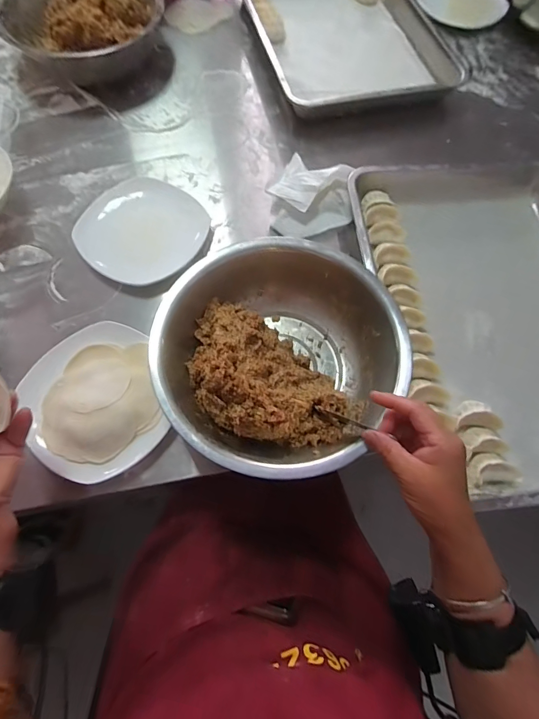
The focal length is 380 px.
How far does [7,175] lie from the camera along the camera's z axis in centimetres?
53.0

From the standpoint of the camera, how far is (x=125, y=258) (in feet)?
1.76

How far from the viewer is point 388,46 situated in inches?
29.31

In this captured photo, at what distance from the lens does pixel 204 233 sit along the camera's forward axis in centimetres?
55.1

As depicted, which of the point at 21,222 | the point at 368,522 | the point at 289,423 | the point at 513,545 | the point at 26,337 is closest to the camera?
the point at 289,423

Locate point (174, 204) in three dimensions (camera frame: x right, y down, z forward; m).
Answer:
(-0.140, -0.228, 0.553)

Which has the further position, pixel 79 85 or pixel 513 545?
pixel 513 545

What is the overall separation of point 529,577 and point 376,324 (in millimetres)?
1021

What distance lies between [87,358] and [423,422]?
0.39 m

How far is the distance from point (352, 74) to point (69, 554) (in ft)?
3.98

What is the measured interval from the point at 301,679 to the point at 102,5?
3.116 feet

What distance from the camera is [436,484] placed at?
0.30m

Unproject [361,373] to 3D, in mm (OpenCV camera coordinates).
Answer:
(116, 18, 472)

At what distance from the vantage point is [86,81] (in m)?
0.67

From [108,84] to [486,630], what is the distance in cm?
92.4

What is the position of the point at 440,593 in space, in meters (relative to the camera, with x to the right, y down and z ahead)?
(0.147, 0.200, 0.322)

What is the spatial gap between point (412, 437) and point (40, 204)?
619 millimetres

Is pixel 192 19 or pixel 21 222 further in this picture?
pixel 192 19

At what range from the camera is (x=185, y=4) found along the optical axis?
0.76 meters

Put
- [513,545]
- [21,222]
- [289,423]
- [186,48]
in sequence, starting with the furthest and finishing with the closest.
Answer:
1. [513,545]
2. [186,48]
3. [21,222]
4. [289,423]

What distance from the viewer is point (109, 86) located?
26.60 inches

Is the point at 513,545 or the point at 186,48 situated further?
the point at 513,545

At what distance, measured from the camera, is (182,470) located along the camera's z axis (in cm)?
44.0
